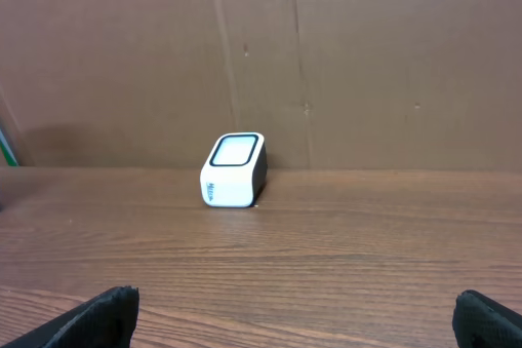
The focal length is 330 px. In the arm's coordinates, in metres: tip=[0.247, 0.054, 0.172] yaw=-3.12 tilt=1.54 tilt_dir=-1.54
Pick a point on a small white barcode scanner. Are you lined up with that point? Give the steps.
Small white barcode scanner: at (234, 170)
Going straight down, the gripper lands: below the image
Error right in the image ≈ -0.114 m
Error up in the image ≈ 0.406 m
Image right, in the arm's axes = (cos(yaw), sin(yaw)) = (cos(-3.12), sin(-3.12)) = (-1.000, -0.022)
Image up, in the arm's axes = (-sin(yaw), cos(yaw)) = (0.022, -1.000)
Move = error right × image right + error up × image up = -0.114 × (-1.000, -0.022) + 0.406 × (0.022, -1.000) = (0.123, -0.403) m
New position = tip + move = (0.247, 0.054) + (0.123, -0.403) = (0.370, -0.349) m
Distance to move = √(0.123² + (-0.403)²) = 0.421 m
Lined up (within 0.02 m)? 0.421 ≥ 0.02, so no
